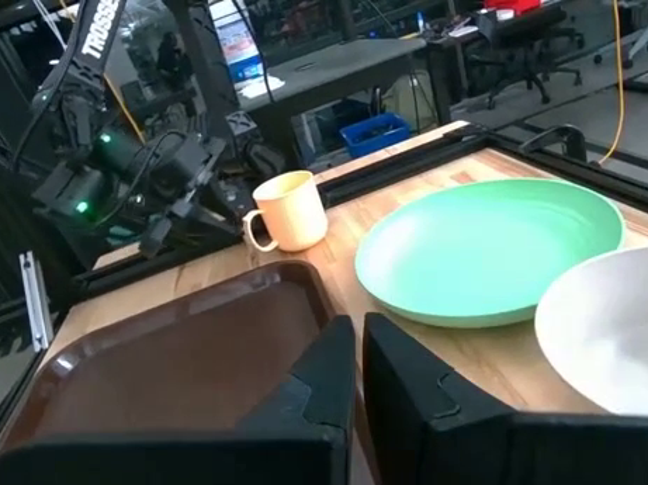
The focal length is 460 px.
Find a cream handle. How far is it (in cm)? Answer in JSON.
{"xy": [253, 212], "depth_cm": 61.8}
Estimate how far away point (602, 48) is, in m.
3.51
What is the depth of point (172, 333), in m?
0.55
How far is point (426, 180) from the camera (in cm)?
70.2
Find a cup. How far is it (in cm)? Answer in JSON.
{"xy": [288, 212], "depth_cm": 60.1}
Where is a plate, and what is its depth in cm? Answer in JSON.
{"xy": [463, 257], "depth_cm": 48.7}
